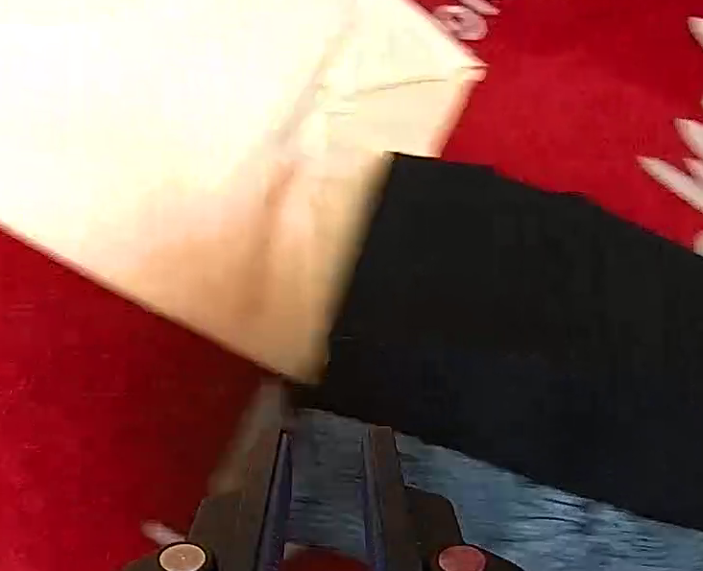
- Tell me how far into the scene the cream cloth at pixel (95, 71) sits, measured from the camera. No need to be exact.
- 25 centimeters
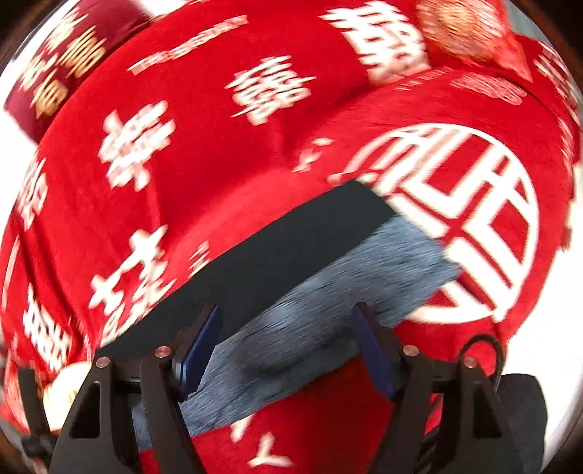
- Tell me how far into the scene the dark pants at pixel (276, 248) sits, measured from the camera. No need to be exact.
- 22 centimeters
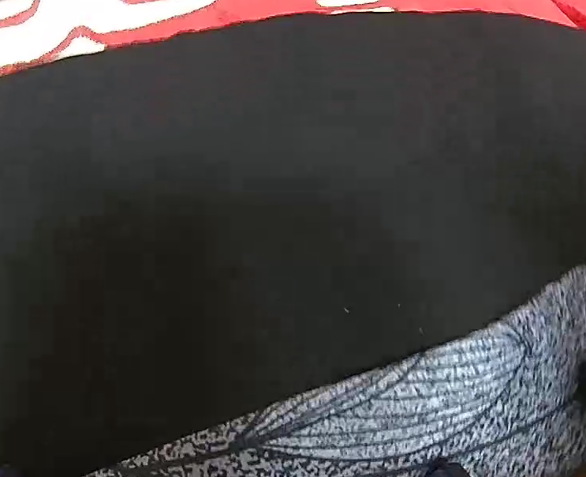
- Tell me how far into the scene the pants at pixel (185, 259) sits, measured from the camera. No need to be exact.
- 12 centimeters
